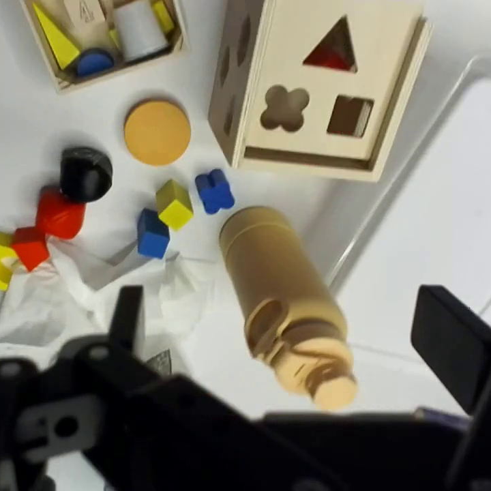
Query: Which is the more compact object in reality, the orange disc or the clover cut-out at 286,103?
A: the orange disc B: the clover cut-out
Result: B
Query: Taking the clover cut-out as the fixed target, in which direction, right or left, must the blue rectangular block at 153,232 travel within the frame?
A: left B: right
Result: B
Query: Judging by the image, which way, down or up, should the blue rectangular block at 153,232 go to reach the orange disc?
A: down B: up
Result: B
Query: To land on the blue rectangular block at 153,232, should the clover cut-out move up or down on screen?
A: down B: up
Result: A
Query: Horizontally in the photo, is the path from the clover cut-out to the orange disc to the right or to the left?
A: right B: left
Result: B
